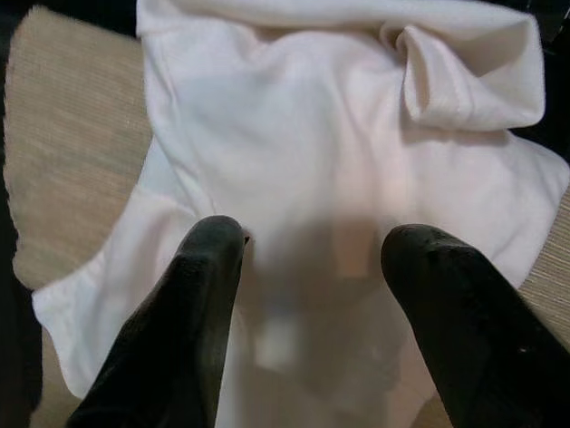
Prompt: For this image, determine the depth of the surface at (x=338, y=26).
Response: 11.7 centimeters

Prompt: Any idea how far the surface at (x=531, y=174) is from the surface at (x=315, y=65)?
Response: 8.3 centimeters

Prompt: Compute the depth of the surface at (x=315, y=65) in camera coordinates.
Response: 12.0 centimeters

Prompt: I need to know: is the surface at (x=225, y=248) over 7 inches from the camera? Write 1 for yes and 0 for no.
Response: 0

